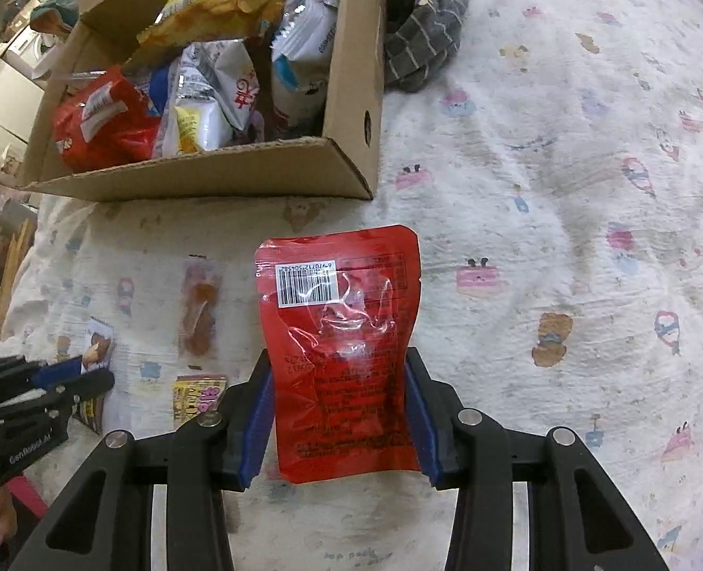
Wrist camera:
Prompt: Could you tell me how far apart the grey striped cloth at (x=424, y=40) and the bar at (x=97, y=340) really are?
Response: 32.4 cm

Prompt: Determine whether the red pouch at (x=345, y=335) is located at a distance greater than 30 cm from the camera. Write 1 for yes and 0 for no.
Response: 0

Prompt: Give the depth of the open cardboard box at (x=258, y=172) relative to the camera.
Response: 13.7 cm

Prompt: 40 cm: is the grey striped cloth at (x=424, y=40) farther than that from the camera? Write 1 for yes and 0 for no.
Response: 0

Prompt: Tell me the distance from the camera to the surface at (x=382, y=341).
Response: 10.7 cm

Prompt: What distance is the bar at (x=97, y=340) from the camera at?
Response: 19.6 cm

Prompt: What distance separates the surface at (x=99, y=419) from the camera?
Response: 17.5 cm

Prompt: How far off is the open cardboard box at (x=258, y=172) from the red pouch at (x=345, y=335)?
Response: 8.5 cm

